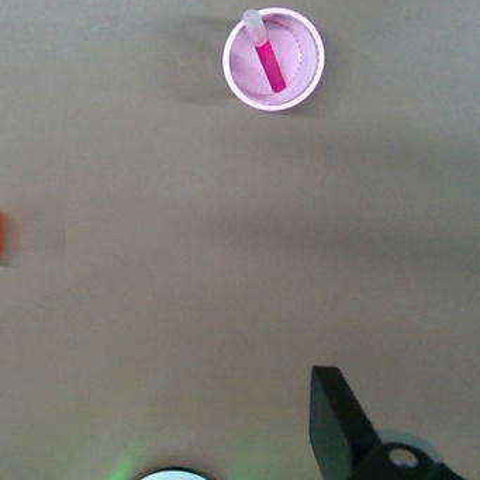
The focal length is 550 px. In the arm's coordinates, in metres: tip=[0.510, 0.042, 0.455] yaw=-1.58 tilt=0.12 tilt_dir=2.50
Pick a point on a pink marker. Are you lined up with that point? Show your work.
Pink marker: pixel (265, 65)
Going straight down, the gripper lands at: (204, 172)
Gap right in the picture ~ 0.063 m
Gap up in the picture ~ 0.114 m
Picture right, in the arm's axes = (cos(yaw), sin(yaw)) = (cos(-1.58), sin(-1.58)) = (-0.009, -1.000)
Picture up, in the arm's axes = (-sin(yaw), cos(yaw)) = (1.000, -0.009)
Move = gap right * picture right + gap up * picture up = 0.063 * (-0.009, -1.000) + 0.114 * (1.000, -0.009) = (0.113, -0.064) m
New position = tip + move = (0.510, 0.042) + (0.113, -0.064) = (0.623, -0.022) m
Distance to move = sqrt(0.113**2 + (-0.064)**2) = 0.130 m
Lined up (within 0.02 m)? 0.130 >= 0.02, so no
